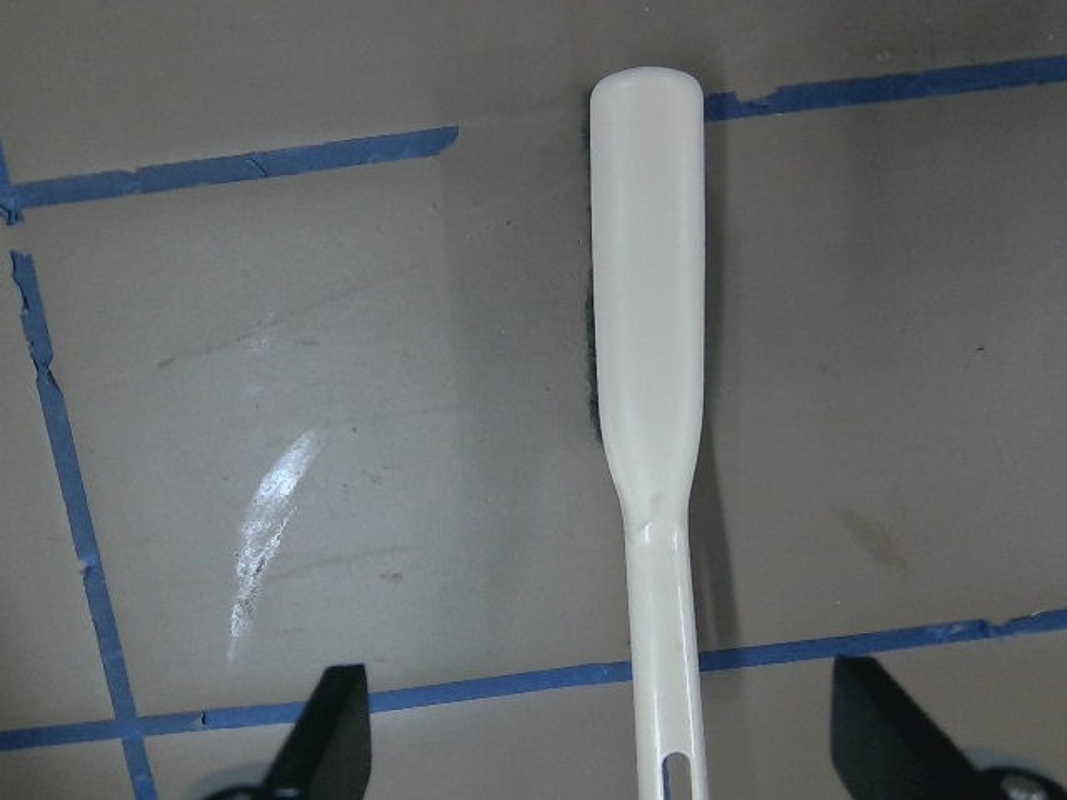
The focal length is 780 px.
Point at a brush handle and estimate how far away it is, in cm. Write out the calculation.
Pixel: (646, 112)
Opposite edges: (604, 434), (699, 434)
Size in pixels = 699 − 604 = 95 px
Physical size ≈ 3.4 cm
Depth = focal length × physical size / size in pixels = 780 × 3.4 / 95 = 27.9 cm
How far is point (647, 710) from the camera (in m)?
0.277
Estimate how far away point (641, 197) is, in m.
0.263
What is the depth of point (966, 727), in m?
0.364
